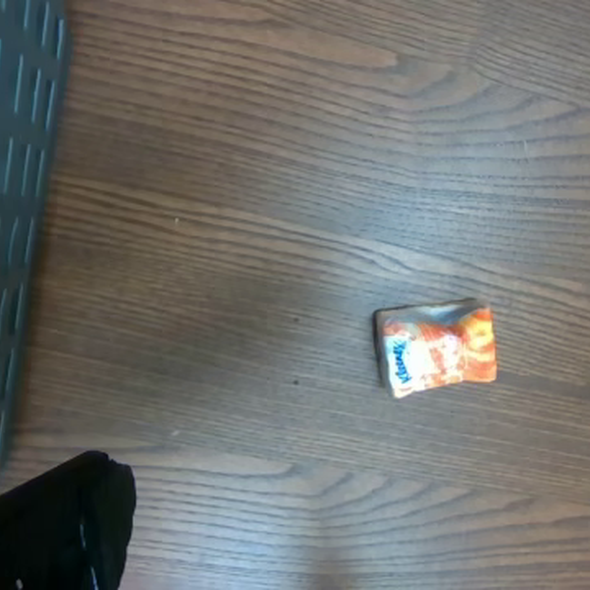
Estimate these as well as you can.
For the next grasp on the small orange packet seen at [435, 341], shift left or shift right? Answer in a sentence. To reach the small orange packet seen at [435, 341], the hand has to go right.
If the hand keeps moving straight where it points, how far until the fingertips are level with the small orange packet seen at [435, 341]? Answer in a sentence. The forward offset of the small orange packet seen at [435, 341] from the gripper's fingertips along the gripper's axis is 22.3 centimetres.
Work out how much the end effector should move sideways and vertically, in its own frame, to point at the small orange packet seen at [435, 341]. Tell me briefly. The gripper should go 3.8 centimetres right and 10.3 centimetres down.
